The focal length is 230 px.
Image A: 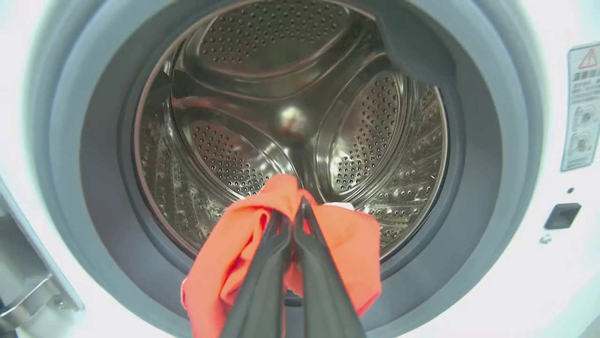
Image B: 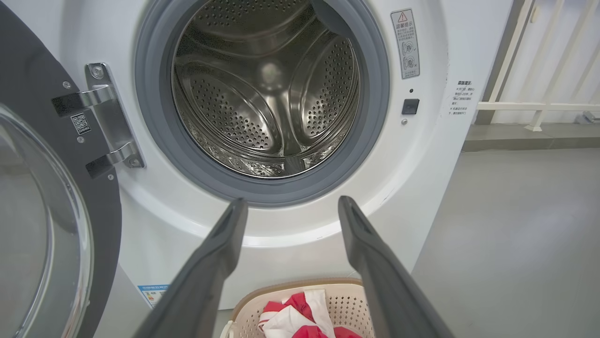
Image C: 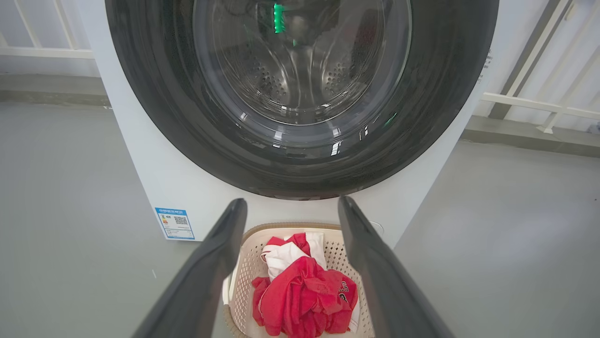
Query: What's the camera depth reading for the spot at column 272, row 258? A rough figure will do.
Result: 48 centimeters
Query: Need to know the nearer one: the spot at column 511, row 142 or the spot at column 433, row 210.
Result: the spot at column 433, row 210
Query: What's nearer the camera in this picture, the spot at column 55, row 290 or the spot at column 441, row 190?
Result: the spot at column 55, row 290
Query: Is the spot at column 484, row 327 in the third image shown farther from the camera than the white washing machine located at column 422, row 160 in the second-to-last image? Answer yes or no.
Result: yes
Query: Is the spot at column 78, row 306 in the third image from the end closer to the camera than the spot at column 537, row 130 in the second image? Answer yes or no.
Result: yes
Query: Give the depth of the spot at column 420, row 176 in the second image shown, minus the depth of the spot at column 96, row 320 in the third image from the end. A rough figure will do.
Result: 14 centimeters
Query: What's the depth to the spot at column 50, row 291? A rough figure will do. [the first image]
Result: 19 centimeters
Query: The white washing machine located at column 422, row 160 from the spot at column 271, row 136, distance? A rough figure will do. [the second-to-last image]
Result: 46 centimeters
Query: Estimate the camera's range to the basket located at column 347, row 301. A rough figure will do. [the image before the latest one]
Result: 46 centimeters
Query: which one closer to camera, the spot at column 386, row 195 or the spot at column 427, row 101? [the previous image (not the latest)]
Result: the spot at column 427, row 101
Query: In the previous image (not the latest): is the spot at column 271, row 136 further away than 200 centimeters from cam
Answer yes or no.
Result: no
